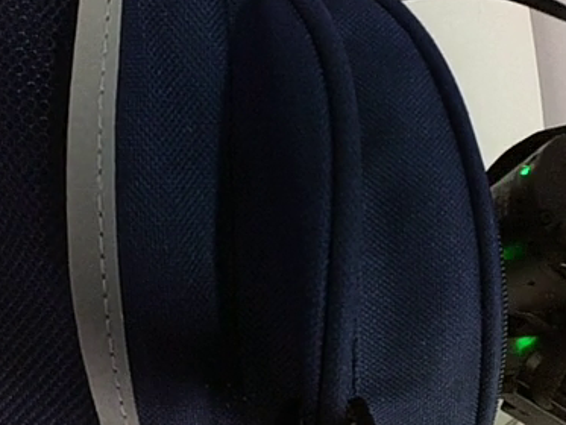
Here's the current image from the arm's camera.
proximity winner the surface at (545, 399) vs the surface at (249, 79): The surface at (249, 79)
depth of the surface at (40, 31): 3.5 inches
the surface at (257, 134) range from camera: 3.7 inches
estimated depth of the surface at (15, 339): 3.6 inches
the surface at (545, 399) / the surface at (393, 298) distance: 6.0 inches
